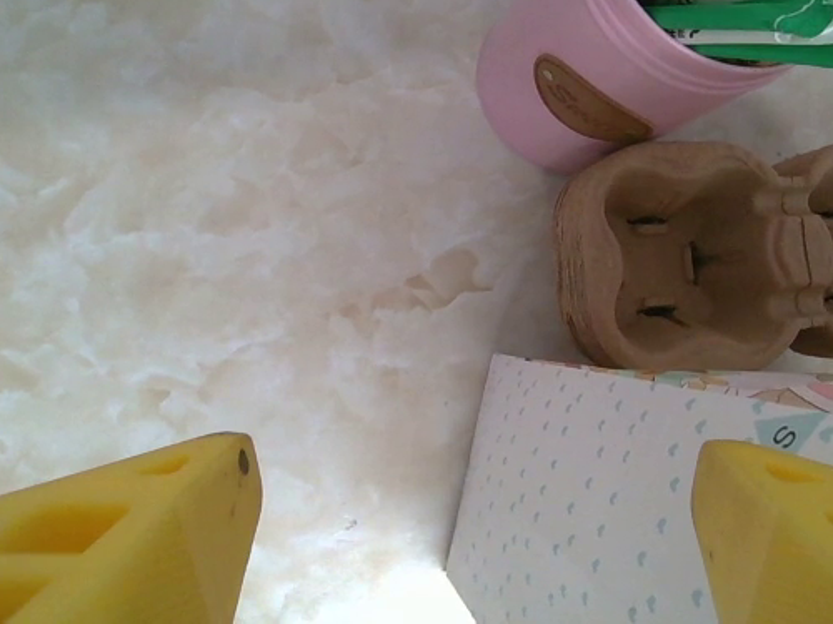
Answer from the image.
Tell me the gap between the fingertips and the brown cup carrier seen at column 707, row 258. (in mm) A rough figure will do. 261 mm
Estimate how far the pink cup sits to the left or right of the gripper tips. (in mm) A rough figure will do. right 41 mm
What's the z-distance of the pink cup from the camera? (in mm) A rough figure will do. 263 mm
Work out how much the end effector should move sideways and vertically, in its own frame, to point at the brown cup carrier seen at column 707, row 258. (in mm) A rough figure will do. right 115 mm, then down 84 mm
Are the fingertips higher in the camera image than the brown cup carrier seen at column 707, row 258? no
